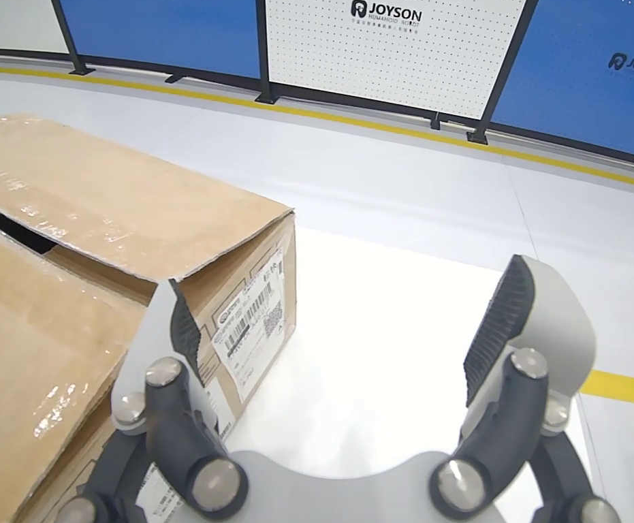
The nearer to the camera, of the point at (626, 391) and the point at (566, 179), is the point at (626, 391).
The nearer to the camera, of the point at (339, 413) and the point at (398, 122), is the point at (339, 413).
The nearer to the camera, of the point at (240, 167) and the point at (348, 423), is the point at (348, 423).
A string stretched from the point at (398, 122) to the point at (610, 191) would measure 1.4 m.
